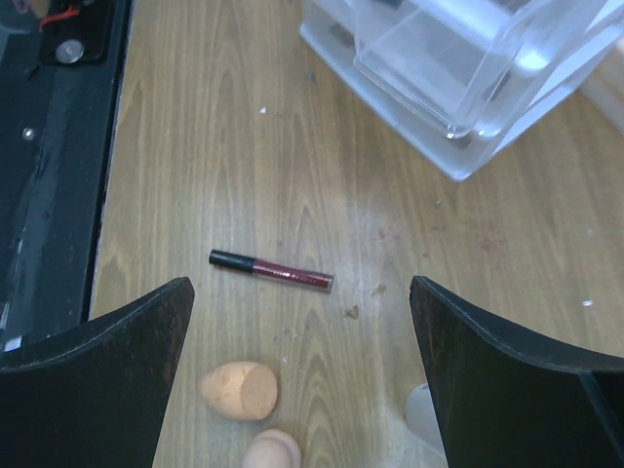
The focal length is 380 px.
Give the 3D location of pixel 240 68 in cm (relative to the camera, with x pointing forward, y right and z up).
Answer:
(39.4, -7.7, 17.3)

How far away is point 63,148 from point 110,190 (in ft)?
0.235

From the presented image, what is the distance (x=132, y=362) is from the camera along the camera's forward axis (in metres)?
0.101

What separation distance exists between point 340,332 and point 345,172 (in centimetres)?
14.3

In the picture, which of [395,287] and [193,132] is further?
[193,132]

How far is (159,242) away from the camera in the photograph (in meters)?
0.334

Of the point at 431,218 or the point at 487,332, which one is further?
the point at 431,218

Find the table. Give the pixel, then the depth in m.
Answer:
(292, 146), 0.361 m

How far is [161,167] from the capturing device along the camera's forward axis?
1.178 ft

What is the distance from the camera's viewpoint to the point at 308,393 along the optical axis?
0.289 meters

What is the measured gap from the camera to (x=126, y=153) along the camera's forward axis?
0.366 metres

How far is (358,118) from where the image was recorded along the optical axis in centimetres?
36.8

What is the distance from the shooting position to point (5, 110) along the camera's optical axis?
0.386 meters

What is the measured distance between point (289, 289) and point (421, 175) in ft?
0.513

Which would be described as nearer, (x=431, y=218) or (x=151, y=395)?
(x=151, y=395)

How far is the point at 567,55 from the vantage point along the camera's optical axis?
0.217 metres

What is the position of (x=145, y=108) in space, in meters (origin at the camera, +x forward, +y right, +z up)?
(0.382, -0.170, 0.128)

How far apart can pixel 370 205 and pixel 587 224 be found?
0.609ft
